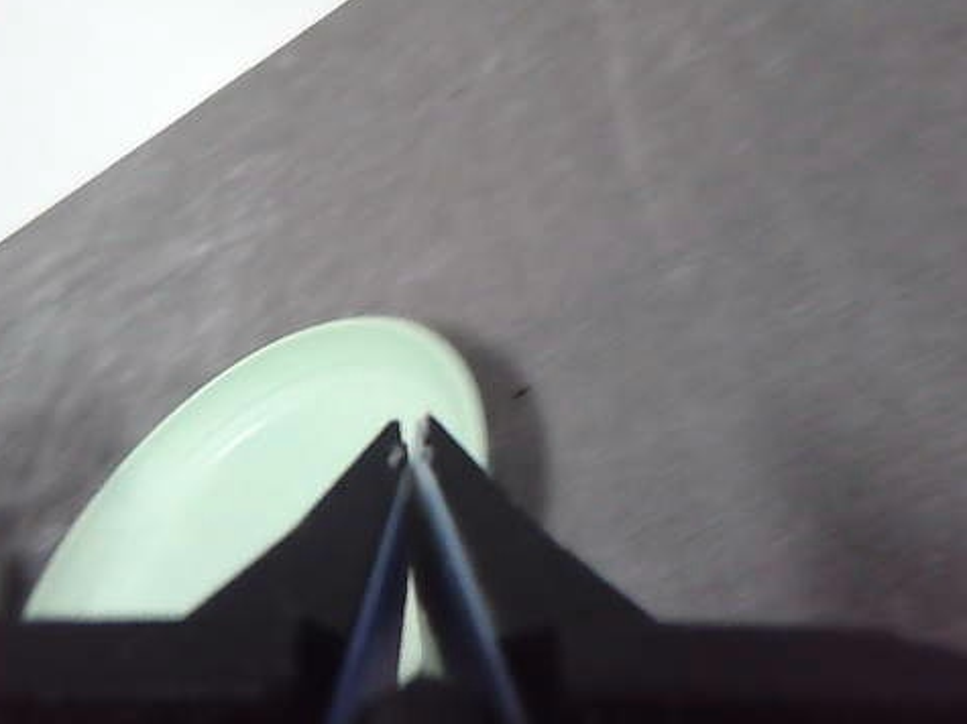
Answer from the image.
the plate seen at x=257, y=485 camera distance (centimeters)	35.6
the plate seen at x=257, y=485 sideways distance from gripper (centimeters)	6.0 left
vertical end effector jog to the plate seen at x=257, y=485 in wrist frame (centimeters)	13.6 down
